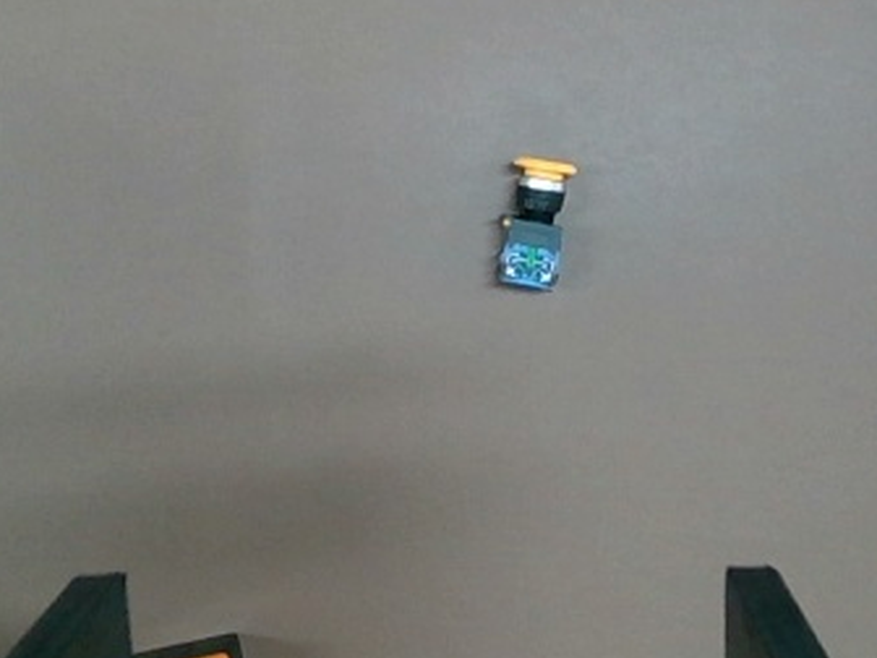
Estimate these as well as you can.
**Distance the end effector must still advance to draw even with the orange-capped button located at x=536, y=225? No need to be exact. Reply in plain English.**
The orange-capped button located at x=536, y=225 is 44 cm ahead.

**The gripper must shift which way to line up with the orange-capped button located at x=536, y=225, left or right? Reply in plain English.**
Right!

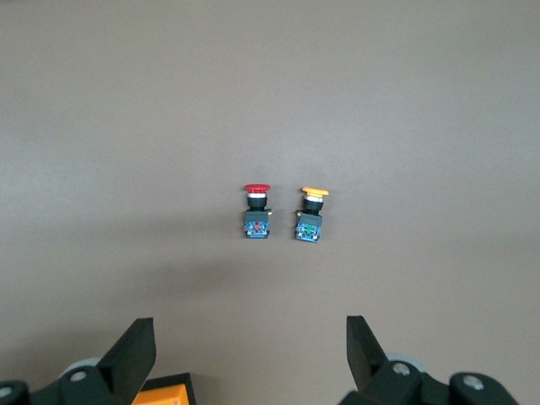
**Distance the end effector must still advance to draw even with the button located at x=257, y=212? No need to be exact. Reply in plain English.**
The button located at x=257, y=212 is 31 cm ahead.

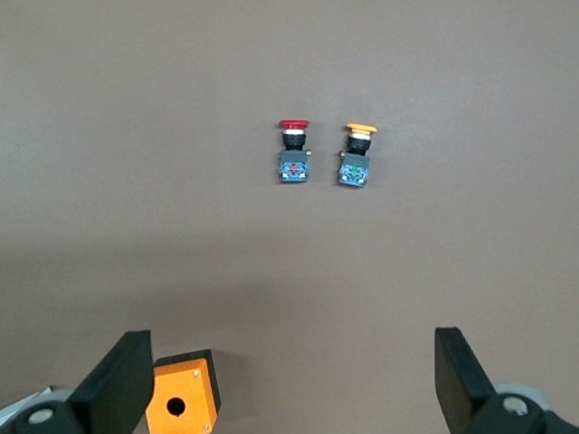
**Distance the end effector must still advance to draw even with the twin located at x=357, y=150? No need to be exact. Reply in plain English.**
The twin located at x=357, y=150 is 44 cm ahead.

